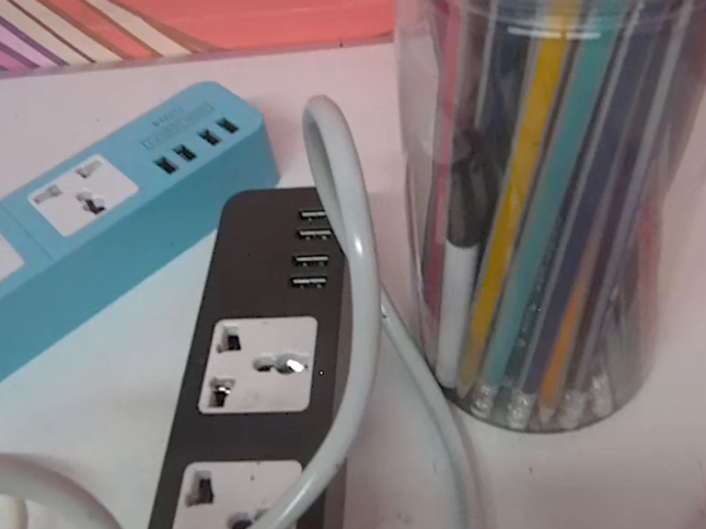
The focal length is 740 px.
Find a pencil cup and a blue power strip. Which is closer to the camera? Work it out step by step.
Pencil cup: at (566, 58), depth ≈ 14.8 cm
Blue power strip: at (25, 268), depth ≈ 27.2 cm
Comparison: 14.8 < 27.2
Closer: pencil cup
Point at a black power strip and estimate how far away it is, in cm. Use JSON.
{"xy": [274, 322], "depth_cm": 24.2}
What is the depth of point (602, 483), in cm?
22.8
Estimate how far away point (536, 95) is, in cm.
15.6
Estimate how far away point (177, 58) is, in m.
0.454
